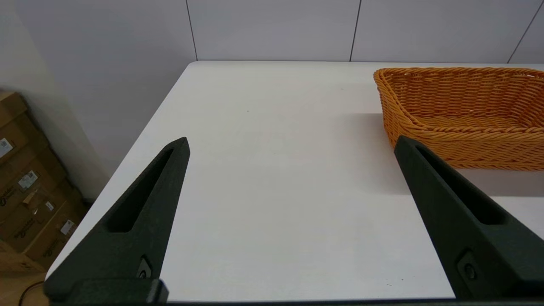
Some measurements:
Is the distance from the camera to point (445, 170) smaller than the distance from the camera to point (413, 68)?

yes

Judging from the image, how far is point (373, 29) from point (525, 127)? Use a full sentence.

The Euclidean distance from point (373, 29) to point (525, 127) measures 380mm.

From point (445, 170), how far is point (413, 68)? Use a full sentence.

Measured in 3D, the distance from point (445, 170) to point (413, 68) is 464mm.

Out of point (525, 127) and point (79, 134), which one is the farther away? Use a full sentence.

Of point (525, 127) and point (79, 134), the one sitting further away is point (79, 134).

Is point (332, 193) farther from the camera than point (160, 43), or is it the other way around? Use a full sentence.

Depth comparison of point (332, 193) and point (160, 43): the farther is point (160, 43).

I'm wondering how far point (79, 134) is from point (160, 43). Use a full sentence.

Point (79, 134) lies at a distance from point (160, 43) of about 557mm.

Point (373, 29) is how far from the camera? Use a full sentence.

Point (373, 29) is at a depth of 670mm.

